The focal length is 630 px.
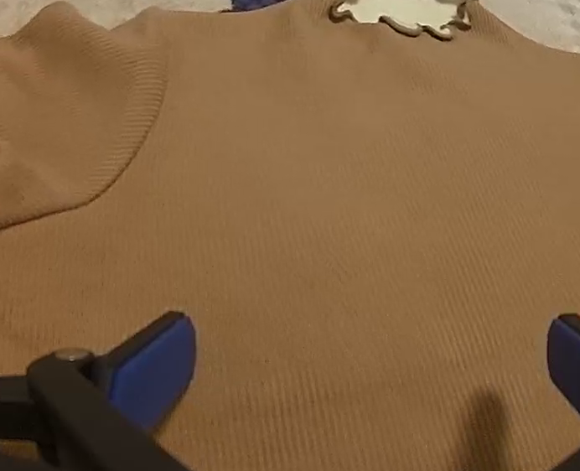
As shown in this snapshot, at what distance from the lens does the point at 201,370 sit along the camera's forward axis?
0.166m

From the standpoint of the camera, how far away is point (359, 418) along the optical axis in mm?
163

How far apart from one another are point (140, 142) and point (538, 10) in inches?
11.35

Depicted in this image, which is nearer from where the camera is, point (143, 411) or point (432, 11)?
point (143, 411)

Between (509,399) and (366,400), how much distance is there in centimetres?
4.3

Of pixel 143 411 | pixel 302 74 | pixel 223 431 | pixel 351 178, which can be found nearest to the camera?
pixel 143 411

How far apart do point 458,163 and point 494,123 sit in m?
0.038

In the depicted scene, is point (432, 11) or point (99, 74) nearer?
point (99, 74)

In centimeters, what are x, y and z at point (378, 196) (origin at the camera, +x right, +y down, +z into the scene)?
(3.1, -1.4, 22.2)

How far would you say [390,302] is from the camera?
0.631ft

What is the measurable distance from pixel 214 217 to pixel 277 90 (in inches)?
2.94

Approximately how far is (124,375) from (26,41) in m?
0.183

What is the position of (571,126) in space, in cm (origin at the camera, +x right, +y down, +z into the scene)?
(13.2, -5.0, 27.1)

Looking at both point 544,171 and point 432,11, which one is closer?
point 544,171

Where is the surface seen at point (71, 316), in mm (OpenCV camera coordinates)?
(-61, 23, 166)

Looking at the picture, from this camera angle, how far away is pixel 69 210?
187mm

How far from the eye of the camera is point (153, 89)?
0.228 m

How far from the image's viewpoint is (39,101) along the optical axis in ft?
0.715

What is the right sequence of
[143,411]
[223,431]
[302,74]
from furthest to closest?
[302,74], [223,431], [143,411]

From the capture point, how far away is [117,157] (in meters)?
0.207

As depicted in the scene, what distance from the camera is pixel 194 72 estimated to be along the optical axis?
245 mm

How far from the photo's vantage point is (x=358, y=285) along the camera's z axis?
195 mm
